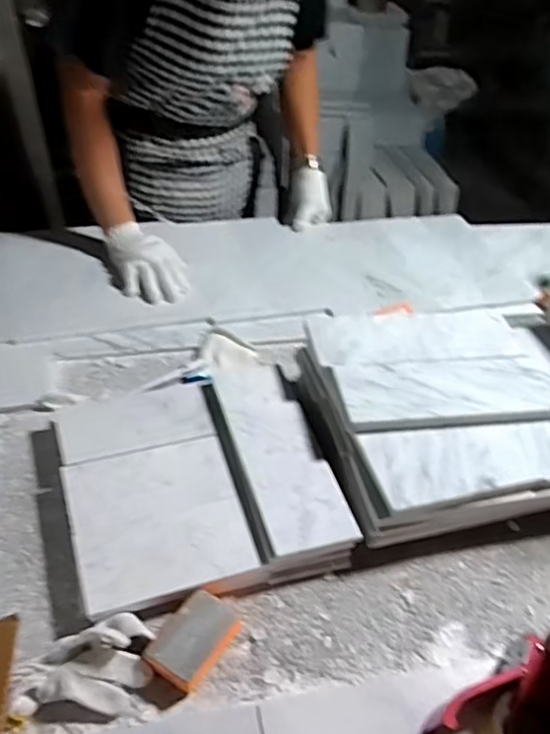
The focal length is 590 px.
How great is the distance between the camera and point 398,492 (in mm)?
661

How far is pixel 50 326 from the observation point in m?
0.972

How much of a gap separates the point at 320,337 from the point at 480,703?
492mm

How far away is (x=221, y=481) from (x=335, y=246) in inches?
25.38

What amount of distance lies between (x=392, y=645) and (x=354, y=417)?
10.60 inches

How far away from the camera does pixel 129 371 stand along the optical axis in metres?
0.922

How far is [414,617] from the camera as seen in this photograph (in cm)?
63.8

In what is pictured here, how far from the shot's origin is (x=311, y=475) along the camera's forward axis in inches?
28.05

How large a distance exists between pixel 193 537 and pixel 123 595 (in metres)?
0.097

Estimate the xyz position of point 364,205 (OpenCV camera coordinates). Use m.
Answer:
(0.322, -0.556, 2.230)

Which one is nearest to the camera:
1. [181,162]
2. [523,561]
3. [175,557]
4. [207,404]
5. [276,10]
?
[175,557]

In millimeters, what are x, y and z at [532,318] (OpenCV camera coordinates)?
(461, -81, 1079)

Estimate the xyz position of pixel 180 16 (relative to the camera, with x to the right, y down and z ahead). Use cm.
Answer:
(-13.9, -50.5, 97.5)

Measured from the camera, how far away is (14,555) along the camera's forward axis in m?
0.666

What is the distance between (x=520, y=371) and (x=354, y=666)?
45.0 cm

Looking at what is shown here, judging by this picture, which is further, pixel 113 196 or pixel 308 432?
pixel 113 196

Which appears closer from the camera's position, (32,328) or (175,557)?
(175,557)

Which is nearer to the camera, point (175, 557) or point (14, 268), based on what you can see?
point (175, 557)

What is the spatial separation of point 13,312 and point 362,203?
4.975 ft

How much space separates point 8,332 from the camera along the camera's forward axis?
0.952 m

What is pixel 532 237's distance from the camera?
1288 mm

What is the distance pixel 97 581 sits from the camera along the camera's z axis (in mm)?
606

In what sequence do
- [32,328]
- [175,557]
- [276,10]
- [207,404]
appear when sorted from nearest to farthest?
[175,557]
[207,404]
[32,328]
[276,10]
